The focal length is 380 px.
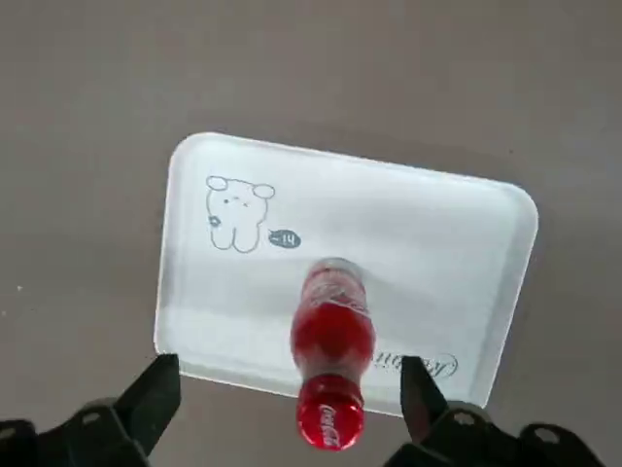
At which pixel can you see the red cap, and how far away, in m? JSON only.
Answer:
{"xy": [330, 423], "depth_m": 0.152}

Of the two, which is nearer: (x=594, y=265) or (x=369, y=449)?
(x=594, y=265)

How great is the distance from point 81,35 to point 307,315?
296 mm

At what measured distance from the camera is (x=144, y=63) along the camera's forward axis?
12.13 inches

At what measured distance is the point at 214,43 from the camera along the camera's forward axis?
0.990ft

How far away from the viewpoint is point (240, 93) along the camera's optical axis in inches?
12.12

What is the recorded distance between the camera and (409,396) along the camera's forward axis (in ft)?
0.409

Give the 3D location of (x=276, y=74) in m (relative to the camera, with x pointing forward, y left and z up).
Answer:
(0.303, 0.029, 0.133)

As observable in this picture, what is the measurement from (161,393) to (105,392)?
0.994ft

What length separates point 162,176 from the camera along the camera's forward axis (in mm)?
324

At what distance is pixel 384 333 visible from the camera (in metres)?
0.336

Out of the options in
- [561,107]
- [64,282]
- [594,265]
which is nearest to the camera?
[561,107]

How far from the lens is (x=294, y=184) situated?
317mm

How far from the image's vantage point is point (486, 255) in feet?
1.037

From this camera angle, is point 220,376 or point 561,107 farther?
point 220,376

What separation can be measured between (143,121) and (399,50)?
0.218m

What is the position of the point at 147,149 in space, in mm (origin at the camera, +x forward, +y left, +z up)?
(321, 141, 77)

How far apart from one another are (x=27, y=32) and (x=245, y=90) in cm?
18.7
